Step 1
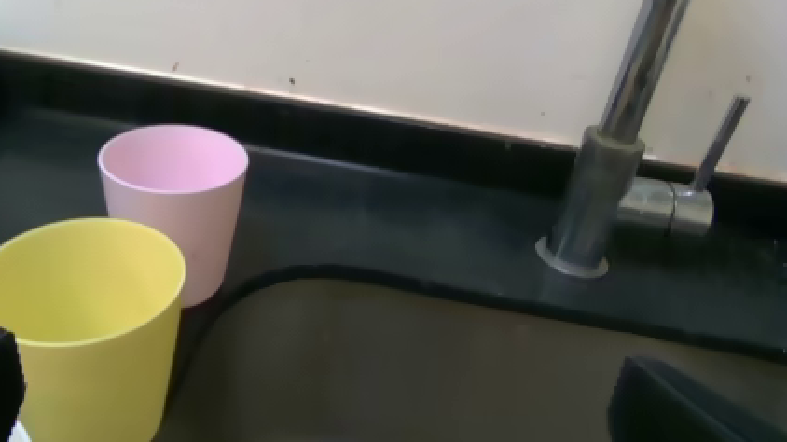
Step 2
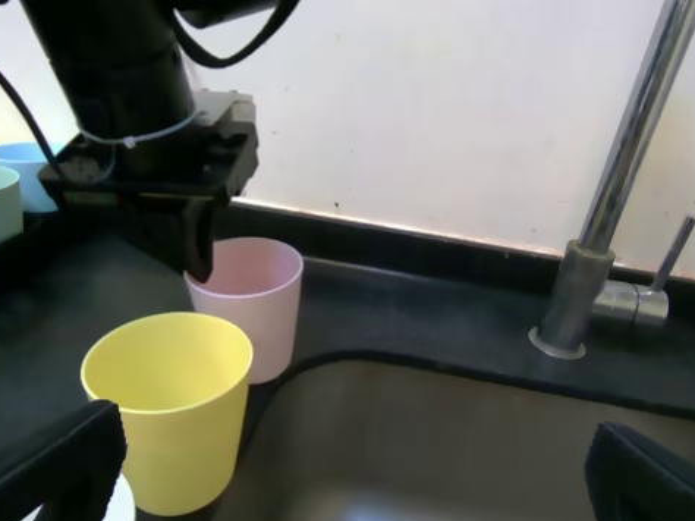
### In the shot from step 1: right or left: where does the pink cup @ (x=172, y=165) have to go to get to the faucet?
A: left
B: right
B

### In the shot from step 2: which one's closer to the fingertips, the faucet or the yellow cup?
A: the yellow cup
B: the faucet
A

